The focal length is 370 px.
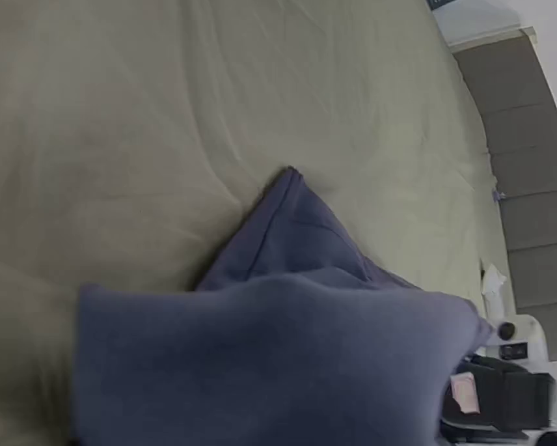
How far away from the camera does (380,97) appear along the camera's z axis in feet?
0.878

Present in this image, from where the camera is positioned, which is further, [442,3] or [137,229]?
[442,3]

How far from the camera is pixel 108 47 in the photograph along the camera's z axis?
8.3 centimetres

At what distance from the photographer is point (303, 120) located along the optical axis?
16.0 cm

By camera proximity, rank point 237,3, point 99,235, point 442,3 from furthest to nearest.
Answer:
point 442,3, point 237,3, point 99,235

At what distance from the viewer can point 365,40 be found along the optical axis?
10.41 inches

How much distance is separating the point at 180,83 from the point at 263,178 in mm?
43

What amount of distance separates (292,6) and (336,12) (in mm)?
69

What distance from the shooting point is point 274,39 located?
151mm

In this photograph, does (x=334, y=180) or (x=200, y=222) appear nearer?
(x=200, y=222)

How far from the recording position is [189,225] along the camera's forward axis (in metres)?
0.098

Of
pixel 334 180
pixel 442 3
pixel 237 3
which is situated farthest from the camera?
pixel 442 3

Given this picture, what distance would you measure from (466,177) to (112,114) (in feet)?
2.212

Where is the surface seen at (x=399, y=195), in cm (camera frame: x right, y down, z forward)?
(8.7, -2.2, 26.0)

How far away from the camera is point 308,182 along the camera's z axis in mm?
152

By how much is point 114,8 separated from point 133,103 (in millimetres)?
29

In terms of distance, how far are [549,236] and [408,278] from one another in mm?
855

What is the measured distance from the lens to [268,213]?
0.401 ft

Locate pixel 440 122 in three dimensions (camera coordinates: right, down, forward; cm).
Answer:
(23.1, -15.6, 49.9)

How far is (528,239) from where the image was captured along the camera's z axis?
0.847 metres

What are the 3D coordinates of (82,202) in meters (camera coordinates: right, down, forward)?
(-0.042, -0.005, 0.074)

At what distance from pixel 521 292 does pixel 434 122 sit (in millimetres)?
654

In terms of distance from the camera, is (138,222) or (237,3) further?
(237,3)
